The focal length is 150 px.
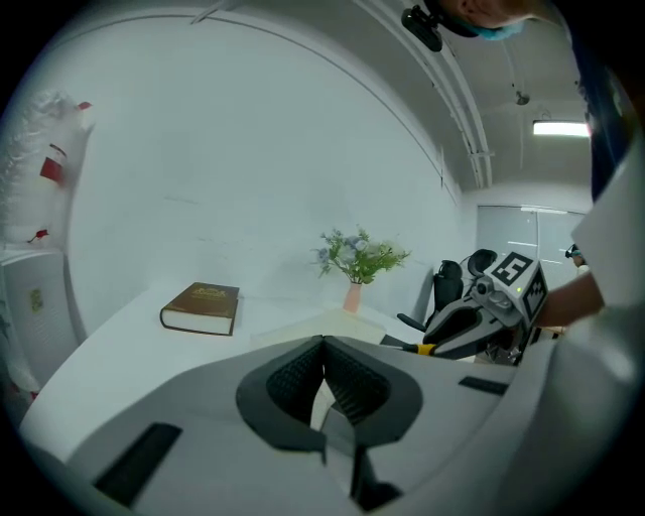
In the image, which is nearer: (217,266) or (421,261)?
(217,266)

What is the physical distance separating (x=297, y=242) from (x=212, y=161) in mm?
435

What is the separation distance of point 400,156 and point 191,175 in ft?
4.17

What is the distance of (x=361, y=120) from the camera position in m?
0.72

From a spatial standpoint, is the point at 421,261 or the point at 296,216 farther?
the point at 421,261

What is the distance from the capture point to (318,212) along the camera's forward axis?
2.104ft

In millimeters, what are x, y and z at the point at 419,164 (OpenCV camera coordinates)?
(894, -861, 1128)

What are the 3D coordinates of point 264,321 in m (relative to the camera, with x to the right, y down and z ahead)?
(-0.163, 0.181, 0.397)

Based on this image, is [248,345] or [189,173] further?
[189,173]

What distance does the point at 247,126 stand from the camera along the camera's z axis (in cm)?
43.3

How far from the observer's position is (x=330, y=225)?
68.0 cm

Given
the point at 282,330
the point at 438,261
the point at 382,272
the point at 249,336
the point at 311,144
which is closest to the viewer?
the point at 282,330

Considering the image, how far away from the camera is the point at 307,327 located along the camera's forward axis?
10.78 inches

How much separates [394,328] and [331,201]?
1.948ft

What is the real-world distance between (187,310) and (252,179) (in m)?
0.46

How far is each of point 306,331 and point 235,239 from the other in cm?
40.3

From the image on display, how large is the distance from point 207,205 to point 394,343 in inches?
26.03

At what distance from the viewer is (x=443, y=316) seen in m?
0.20

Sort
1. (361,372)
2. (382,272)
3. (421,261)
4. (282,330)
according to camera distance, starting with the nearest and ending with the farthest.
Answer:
(361,372) → (282,330) → (382,272) → (421,261)

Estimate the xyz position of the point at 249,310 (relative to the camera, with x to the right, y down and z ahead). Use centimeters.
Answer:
(-22.8, 16.5, 43.6)

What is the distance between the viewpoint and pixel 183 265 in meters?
0.40

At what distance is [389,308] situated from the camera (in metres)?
1.05

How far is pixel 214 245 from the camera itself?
44.6 cm
